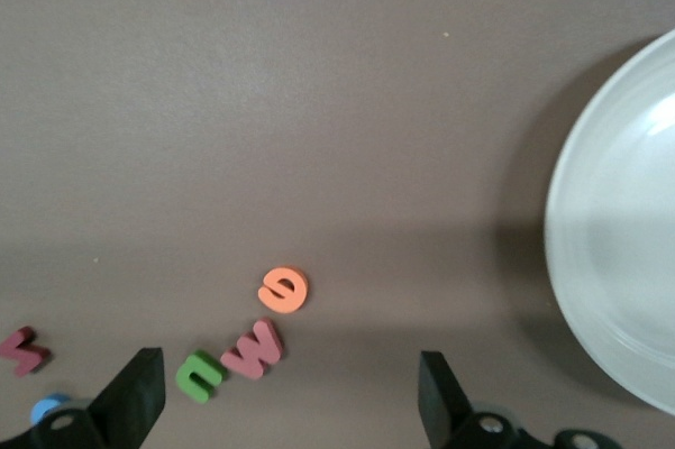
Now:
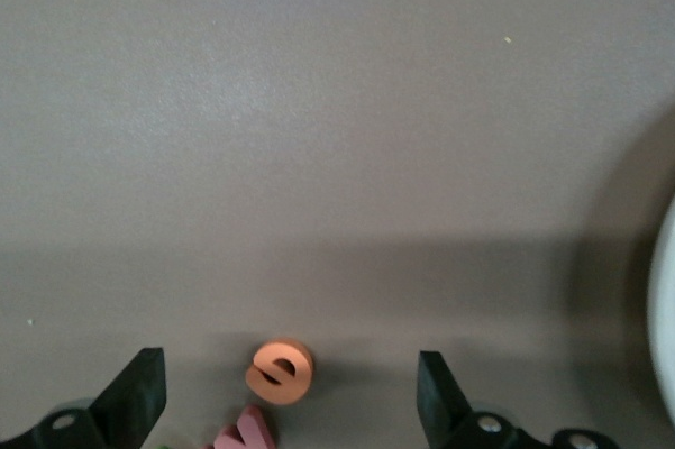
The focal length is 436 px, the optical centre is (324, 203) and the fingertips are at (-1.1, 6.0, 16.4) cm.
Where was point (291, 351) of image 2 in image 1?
[290, 273]
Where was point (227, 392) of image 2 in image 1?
[244, 307]
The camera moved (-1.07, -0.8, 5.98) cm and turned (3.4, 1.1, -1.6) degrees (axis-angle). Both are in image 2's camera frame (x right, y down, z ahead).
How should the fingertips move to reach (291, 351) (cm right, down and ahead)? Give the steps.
In image 1: (290, 273)
Lens distortion: small
Without the rotation = (290, 273) rotated by (-3.4, -1.1, 1.6) degrees = (279, 299)
Shift in y = 299 - 351 = -52 px
Pixels from centre = 299 - 203 = 96 px
Depth = (focal length * move down - pixels from centre * move ahead) / shift = (436 * (-0.8) - 96 * 5.98) / (-52) = (-348.8 - 574.08) / (-52) = -922.88 / (-52) = 17.7 cm
Right of the camera = (x - centre x) * depth / focal length = (291 - 324) * 17.7 / 436 = -1.3 cm
Down from the camera = (y - centre y) * depth / focal length = (351 - 203) * 17.7 / 436 = 6.0 cm
From the fingertips = (right, down, depth) - fingertips = (-1.3, 6.0, 17.7) - (-1.1, 6.0, 16.4) = (-0.2, 0.0, 1.3) cm
Would the fingertips close on that exact spot? maybe
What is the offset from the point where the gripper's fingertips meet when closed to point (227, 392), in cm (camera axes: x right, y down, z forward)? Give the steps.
In image 1: (244, 307)
Lens distortion: small
Without the rotation = (244, 307) rotated by (-3.4, -1.1, 1.6) degrees = (231, 333)
Shift in y = 333 - 392 = -59 px
Pixels from centre = 333 - 203 = 130 px
Depth = (focal length * move down - pixels from centre * move ahead) / shift = (436 * (-0.8) - 130 * 5.98) / (-59) = (-348.8 - 777.4) / (-59) = -1126.2 / (-59) = 19.1 cm
Right of the camera = (x - centre x) * depth / focal length = (227 - 324) * 19.1 / 436 = -4.2 cm
Down from the camera = (y - centre y) * depth / focal length = (392 - 203) * 19.1 / 436 = 8.3 cm
From the fingertips = (right, down, depth) - fingertips = (-4.2, 8.3, 19.1) - (-1.1, 6.0, 16.4) = (-3.1, 2.3, 2.7) cm
Would the fingertips close on that exact spot? no
